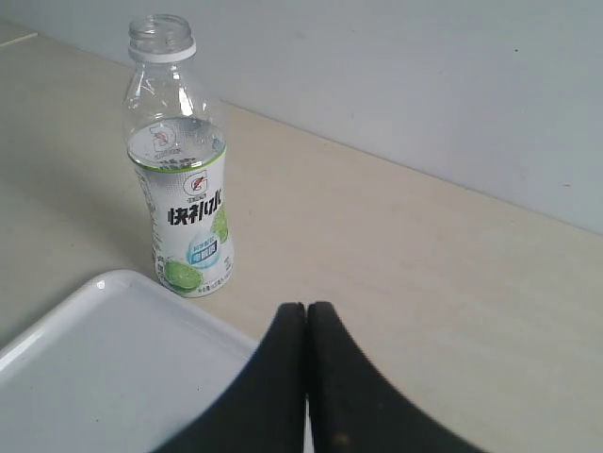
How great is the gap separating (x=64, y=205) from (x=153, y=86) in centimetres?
27.0

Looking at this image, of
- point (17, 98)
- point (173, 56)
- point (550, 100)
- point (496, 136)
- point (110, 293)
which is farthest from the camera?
point (17, 98)

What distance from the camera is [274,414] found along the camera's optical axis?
69mm

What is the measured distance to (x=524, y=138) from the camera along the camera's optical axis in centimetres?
47.7

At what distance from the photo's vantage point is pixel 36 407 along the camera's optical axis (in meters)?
0.323

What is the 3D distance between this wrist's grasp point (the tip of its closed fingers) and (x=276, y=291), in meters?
0.301

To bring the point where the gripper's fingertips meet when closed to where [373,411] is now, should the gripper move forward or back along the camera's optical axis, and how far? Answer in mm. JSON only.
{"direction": "back", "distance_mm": 50}

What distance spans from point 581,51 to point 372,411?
0.440 m

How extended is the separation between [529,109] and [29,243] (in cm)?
49.1

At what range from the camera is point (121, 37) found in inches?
27.72

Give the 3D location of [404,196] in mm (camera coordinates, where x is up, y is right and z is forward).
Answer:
(11, 121, 538)

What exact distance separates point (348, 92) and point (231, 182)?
18.1 centimetres

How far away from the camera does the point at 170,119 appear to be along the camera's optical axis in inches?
10.78

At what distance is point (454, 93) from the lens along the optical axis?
19.31 inches

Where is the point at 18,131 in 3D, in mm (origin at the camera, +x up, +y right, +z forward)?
(89, -336, 558)

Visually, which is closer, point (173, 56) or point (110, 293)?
point (173, 56)

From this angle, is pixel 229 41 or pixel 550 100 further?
pixel 229 41

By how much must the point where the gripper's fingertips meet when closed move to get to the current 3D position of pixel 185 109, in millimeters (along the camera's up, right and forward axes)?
(90, -69, 154)

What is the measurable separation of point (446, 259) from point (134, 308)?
0.298 m

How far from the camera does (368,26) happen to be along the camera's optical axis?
503 millimetres

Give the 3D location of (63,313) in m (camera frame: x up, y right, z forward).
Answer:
(-0.085, -0.188, 0.372)

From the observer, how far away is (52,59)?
0.702 metres

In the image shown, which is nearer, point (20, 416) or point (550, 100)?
point (20, 416)

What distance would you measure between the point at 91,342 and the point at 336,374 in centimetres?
33.5

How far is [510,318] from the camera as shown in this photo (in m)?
0.422

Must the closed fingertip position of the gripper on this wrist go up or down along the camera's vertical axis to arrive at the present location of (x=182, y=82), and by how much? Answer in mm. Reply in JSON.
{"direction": "up", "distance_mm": 104}

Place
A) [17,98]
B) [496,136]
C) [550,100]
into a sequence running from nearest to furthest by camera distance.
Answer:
[550,100], [496,136], [17,98]
